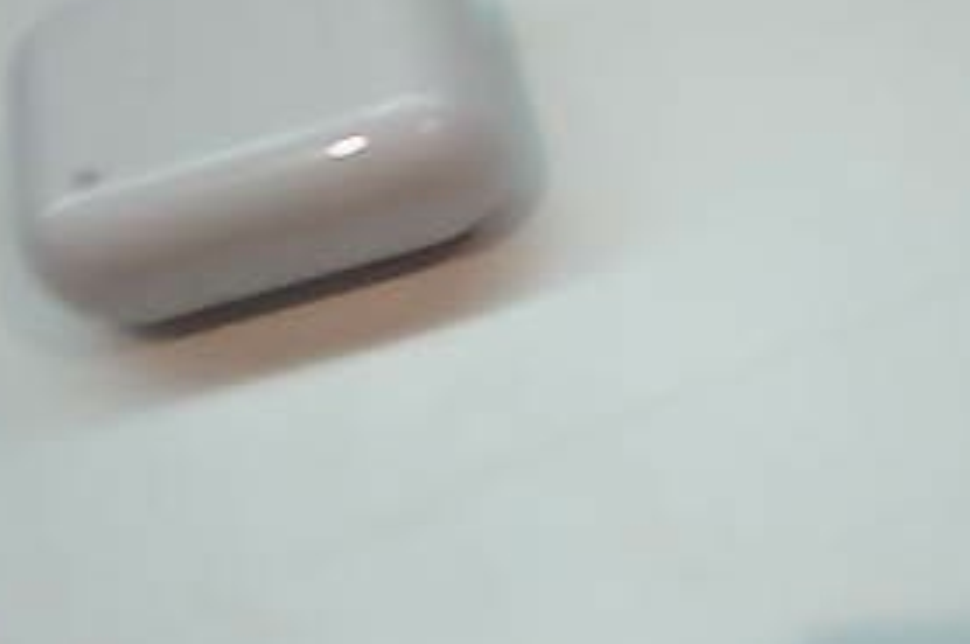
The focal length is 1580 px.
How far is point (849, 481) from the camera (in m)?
0.168
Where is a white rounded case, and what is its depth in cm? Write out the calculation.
Position in the image: (271, 113)
Edge pixels: (13, 197), (516, 57)
Apparent span = √((516 − 13)² + (197 − 57)²) = 522 px
True span ≈ 6.1 cm
Distance = focal length × true span ÷ apparent span = 1580 × 6.1 ÷ 522 = 18.5 cm
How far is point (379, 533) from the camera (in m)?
0.172
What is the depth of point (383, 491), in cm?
17.4
